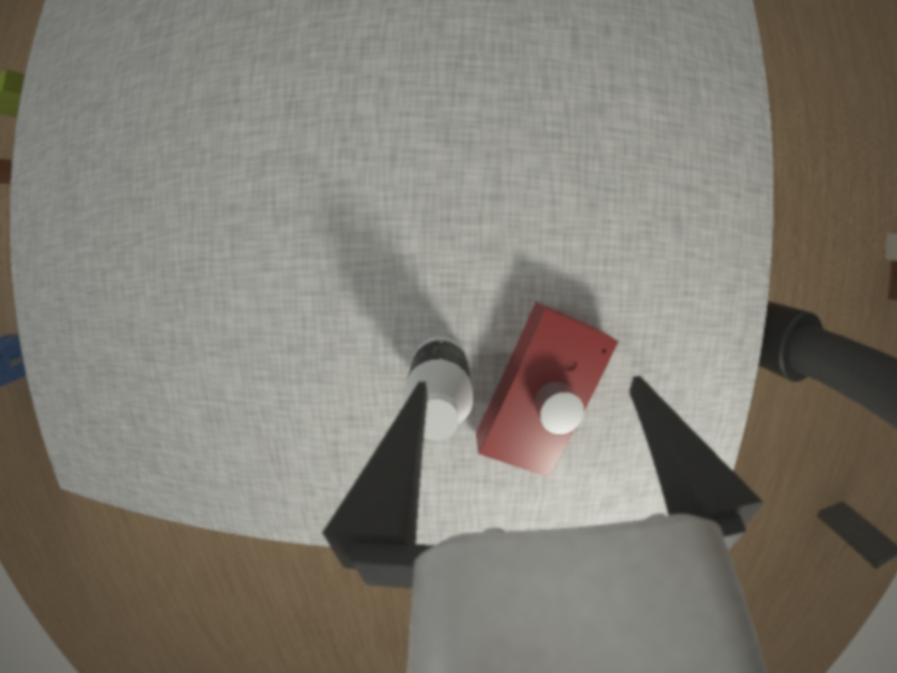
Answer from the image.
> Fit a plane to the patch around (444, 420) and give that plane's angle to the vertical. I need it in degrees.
90°.
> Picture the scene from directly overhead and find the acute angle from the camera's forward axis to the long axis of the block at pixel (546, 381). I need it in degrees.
21°.
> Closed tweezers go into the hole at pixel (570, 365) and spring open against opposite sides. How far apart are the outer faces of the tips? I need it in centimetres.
1.1 cm.
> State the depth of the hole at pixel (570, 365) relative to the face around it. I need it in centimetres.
0.3 cm.
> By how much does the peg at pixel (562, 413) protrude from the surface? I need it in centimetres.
2.7 cm.
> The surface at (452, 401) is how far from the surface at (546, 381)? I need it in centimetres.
11.5 cm.
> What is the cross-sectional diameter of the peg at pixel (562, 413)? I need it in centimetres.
3.8 cm.
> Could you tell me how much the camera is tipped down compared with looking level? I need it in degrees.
77°.
